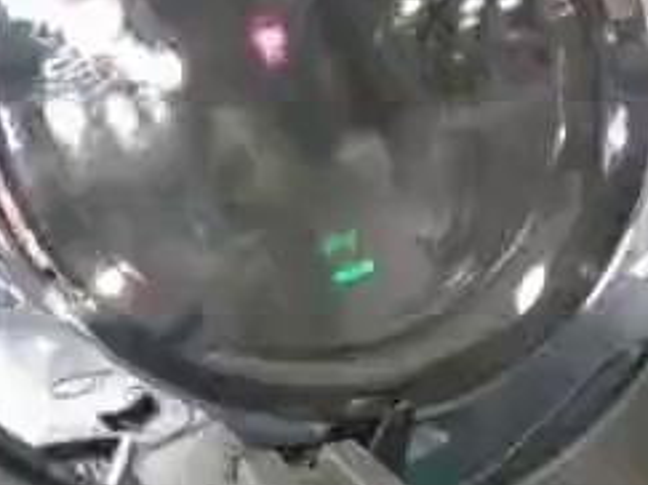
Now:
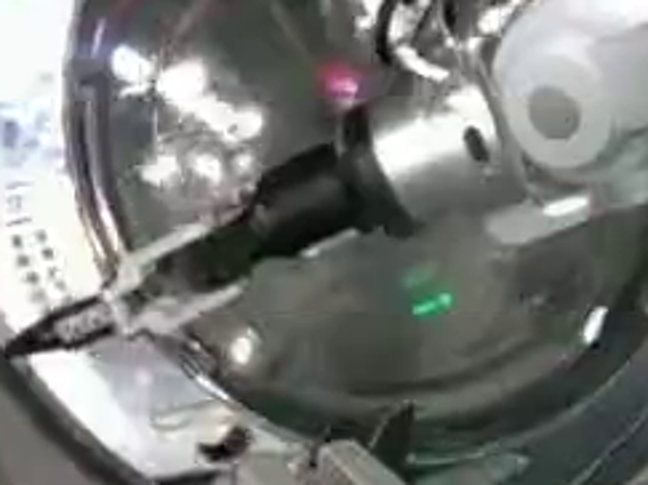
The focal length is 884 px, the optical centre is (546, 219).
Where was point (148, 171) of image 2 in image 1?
[41, 115]
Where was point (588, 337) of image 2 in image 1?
[513, 308]
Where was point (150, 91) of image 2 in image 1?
[45, 26]
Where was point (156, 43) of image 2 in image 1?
out of view
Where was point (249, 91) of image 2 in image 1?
[167, 35]
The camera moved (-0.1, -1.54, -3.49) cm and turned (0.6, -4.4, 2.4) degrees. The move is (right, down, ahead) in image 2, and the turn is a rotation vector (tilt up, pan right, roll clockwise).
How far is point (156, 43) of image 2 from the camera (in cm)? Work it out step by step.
Match in image 1: out of view, so can't triangulate
Depth ≈ 53.2 cm
